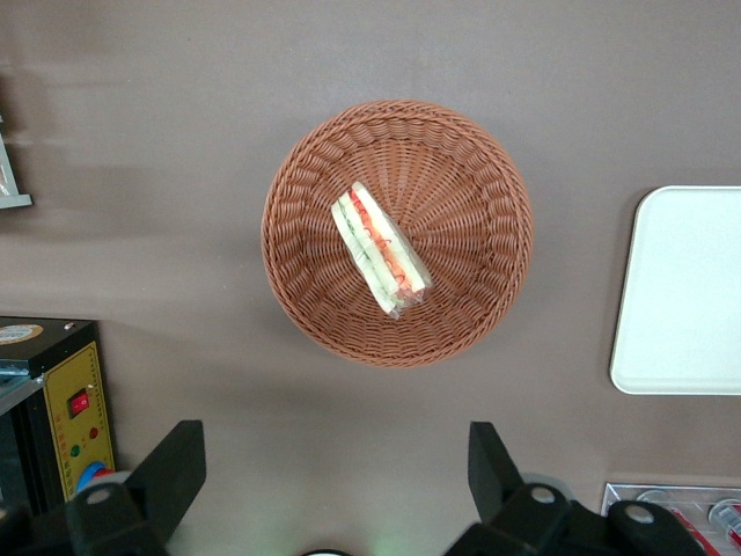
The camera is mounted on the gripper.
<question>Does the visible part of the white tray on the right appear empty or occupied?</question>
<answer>The visible part of the white tray appears empty.</answer>
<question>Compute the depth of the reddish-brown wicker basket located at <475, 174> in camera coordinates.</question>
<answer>approx. 0.501 metres</answer>
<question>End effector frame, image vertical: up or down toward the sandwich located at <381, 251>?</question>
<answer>up</answer>
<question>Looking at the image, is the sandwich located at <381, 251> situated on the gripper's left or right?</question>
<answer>right</answer>
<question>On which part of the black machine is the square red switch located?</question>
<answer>On its yellow panel</answer>
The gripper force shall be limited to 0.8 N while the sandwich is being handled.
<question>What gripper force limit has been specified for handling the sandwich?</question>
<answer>0.8 N</answer>
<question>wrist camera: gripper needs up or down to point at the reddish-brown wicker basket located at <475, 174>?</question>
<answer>up</answer>
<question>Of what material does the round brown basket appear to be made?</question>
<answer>The basket appears to be made of woven wicker.</answer>
